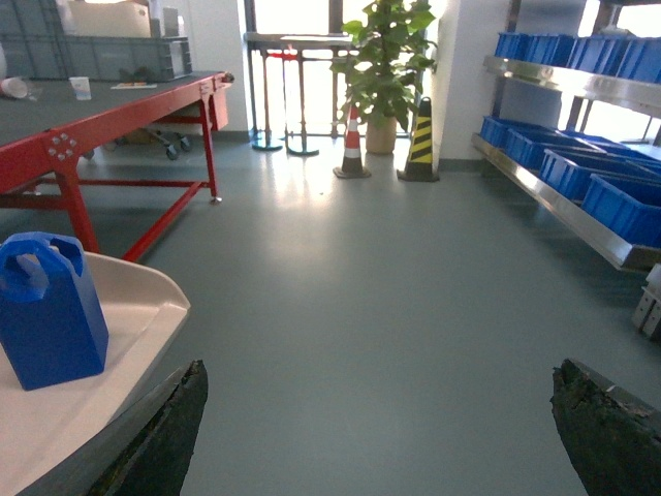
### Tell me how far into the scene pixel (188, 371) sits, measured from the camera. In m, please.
approx. 0.10 metres

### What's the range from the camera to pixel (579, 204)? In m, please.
approx. 1.88 metres

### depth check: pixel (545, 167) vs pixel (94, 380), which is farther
pixel (545, 167)

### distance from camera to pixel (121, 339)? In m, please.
approx. 0.33 metres

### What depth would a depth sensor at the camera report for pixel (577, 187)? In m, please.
approx. 1.90 metres

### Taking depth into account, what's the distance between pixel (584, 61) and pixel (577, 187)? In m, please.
approx. 0.57 metres

